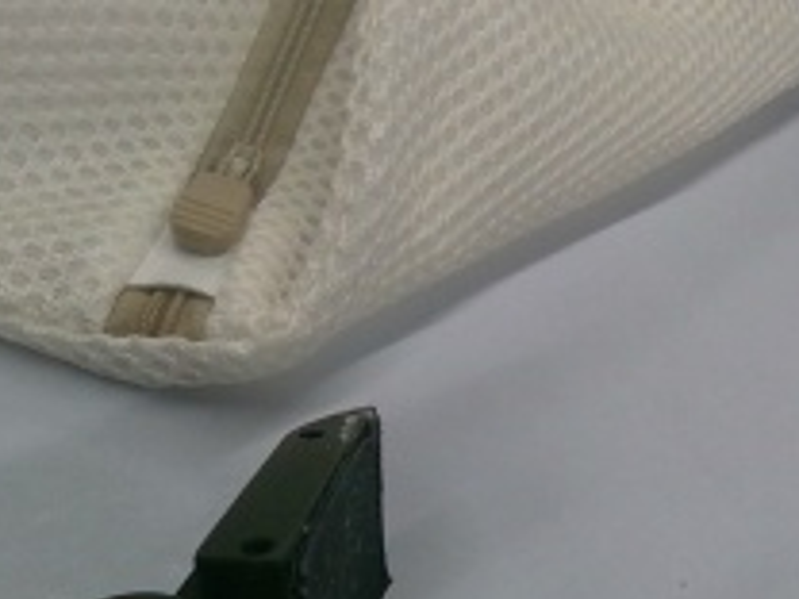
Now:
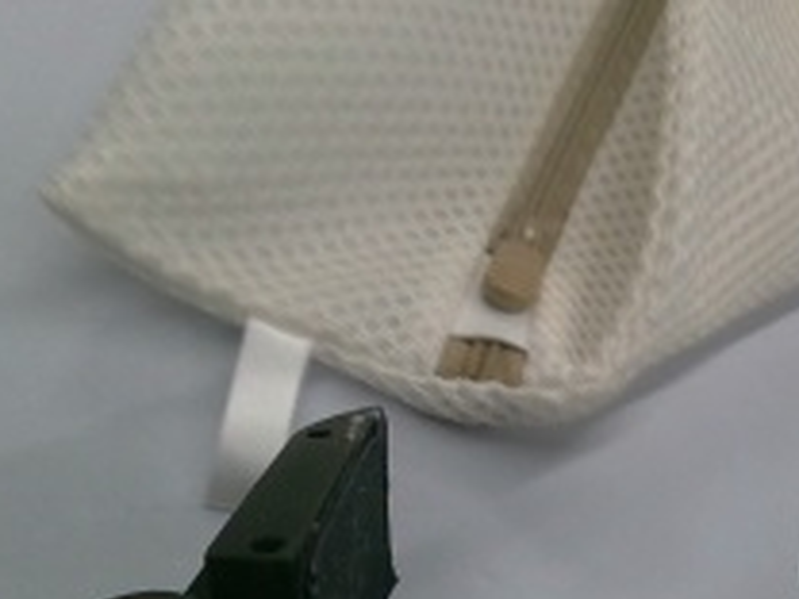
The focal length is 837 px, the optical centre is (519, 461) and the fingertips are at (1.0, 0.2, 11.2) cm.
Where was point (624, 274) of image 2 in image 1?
[326, 202]
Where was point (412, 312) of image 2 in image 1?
[75, 261]
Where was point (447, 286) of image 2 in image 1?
[127, 229]
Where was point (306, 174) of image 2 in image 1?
out of view
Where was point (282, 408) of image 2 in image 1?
out of view
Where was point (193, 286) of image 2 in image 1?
out of view
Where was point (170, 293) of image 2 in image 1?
out of view
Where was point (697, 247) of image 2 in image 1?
[408, 165]
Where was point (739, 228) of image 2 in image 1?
[467, 142]
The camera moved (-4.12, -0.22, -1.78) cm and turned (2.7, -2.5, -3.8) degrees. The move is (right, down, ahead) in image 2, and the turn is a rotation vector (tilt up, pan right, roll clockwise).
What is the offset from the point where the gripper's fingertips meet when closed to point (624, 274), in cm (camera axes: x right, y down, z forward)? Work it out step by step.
In image 1: (326, 202)
Lens distortion: small
Without the rotation = (326, 202) rotated by (-2.7, 2.5, 3.8) degrees = (382, 236)
Shift in x = 382 − 624 = -242 px
Pixels from centre = 382 − 519 = -137 px
Depth = (focal length × move right − pixels from centre × move ahead) / shift = (837 × (-4.12) − (-137) × (-1.78)) / (-242) = (-3448.44 − 243.86) / (-242) = -3692.3 / (-242) = 15.3 cm
Right of the camera = (x − centre x) × depth / focal length = (624 − 519) × 15.3 / 837 = 1.9 cm
Down from the camera = (y − centre y) × depth / focal length = (274 − 461) × 15.3 / 837 = -3.4 cm
From the fingertips = (right, down, depth) − fingertips = (1.9, -3.4, 15.3) − (1.0, 0.2, 11.2) = (0.9, -3.6, 4.1) cm
Is that point where the fingertips would close? no
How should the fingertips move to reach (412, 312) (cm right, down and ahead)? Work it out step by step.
In image 1: (75, 261)
Lens distortion: small
Without the rotation = (75, 261) rotated by (-2.7, 2.5, 3.8) degrees = (138, 279)
Shift in x = 138 − 412 = -274 px
Pixels from centre = 138 − 519 = -381 px
Depth = (focal length × move right − pixels from centre × move ahead) / shift = (837 × (-4.12) − (-381) × (-1.78)) / (-274) = (-3448.44 − 678.18) / (-274) = -4126.62 / (-274) = 15.1 cm
Right of the camera = (x − centre x) × depth / focal length = (412 − 519) × 15.1 / 837 = -1.9 cm
Down from the camera = (y − centre y) × depth / focal length = (312 − 461) × 15.1 / 837 = -2.7 cm
From the fingertips = (right, down, depth) − fingertips = (-1.9, -2.7, 15.1) − (1.0, 0.2, 11.2) = (-2.9, -2.9, 3.9) cm
Is that point where the fingertips would close? no
